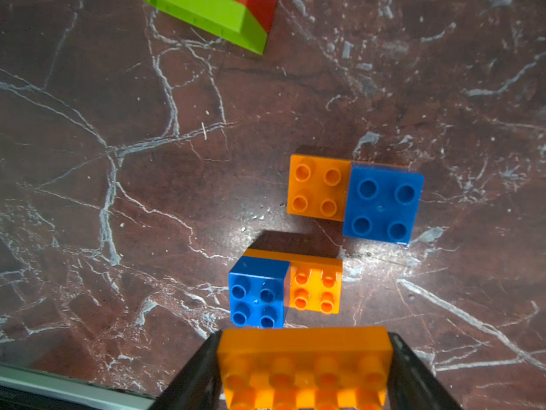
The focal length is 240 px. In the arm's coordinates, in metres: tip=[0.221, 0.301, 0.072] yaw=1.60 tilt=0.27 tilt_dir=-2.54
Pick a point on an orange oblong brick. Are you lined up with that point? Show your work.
Orange oblong brick: at (321, 369)
Going straight down, the gripper lands at: (304, 344)
Error right in the image ≈ 0.008 m
Error up in the image ≈ 0.002 m
Image right, in the arm's axes = (cos(yaw), sin(yaw)) = (cos(1.60), sin(1.60)) = (-0.029, 1.000)
Image up, in the arm's axes = (-sin(yaw), cos(yaw)) = (-1.000, -0.029)
Move = error right × image right + error up × image up = 0.008 × (-0.029, 1.000) + 0.002 × (-1.000, -0.029) = (-0.002, 0.008) m
Target = tip + move = (0.221, 0.301) + (-0.002, 0.008) = (0.219, 0.309) m
Length of the move = √((-0.002)² + 0.008²) = 0.008 m
Lined up (within 0.02 m)? 0.008 < 0.02, so yes
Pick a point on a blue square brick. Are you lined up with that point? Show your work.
Blue square brick: at (384, 189)
Going straight down, the gripper lands at: (304, 344)
Error right in the image ≈ 0.032 m
Error up in the image ≈ 0.054 m
Image right, in the arm's axes = (cos(yaw), sin(yaw)) = (cos(1.60), sin(1.60)) = (-0.029, 1.000)
Image up, in the arm's axes = (-sin(yaw), cos(yaw)) = (-1.000, -0.029)
Move = error right × image right + error up × image up = 0.032 × (-0.029, 1.000) + 0.054 × (-1.000, -0.029) = (-0.055, 0.030) m
Target = tip + move = (0.221, 0.301) + (-0.055, 0.030) = (0.166, 0.331) m
Length of the move = √((-0.055)² + 0.030²) = 0.063 m
Lined up (within 0.02 m)? 0.063 ≥ 0.02, so no
